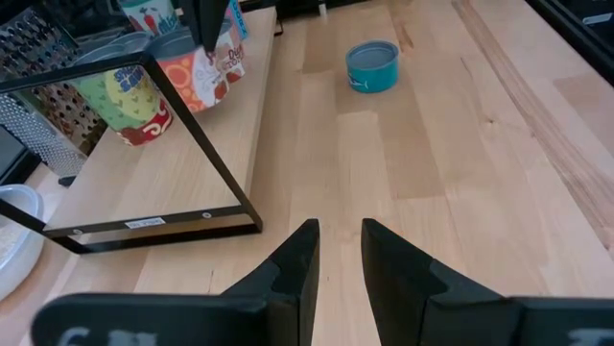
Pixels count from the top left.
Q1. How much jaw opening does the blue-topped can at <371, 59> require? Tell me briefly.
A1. 6 cm

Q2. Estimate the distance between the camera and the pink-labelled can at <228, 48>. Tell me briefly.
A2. That's 36 cm.

